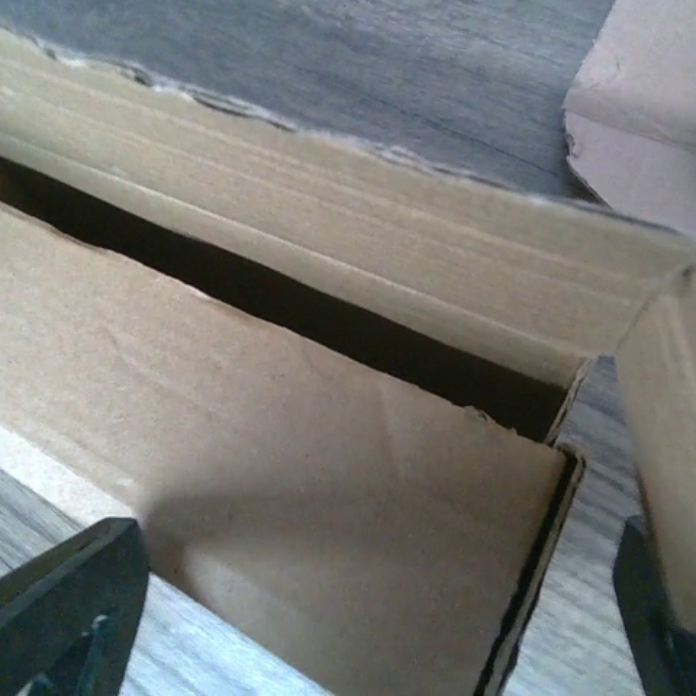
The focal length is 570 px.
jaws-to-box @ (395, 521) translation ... right by 0.002 m, up by 0.008 m, back by 0.001 m
